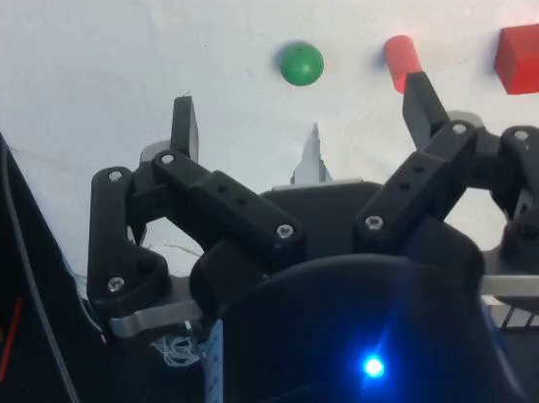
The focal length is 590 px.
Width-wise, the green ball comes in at 0.04 metres.
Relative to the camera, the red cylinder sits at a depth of 0.58 metres.
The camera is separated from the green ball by 0.59 metres.
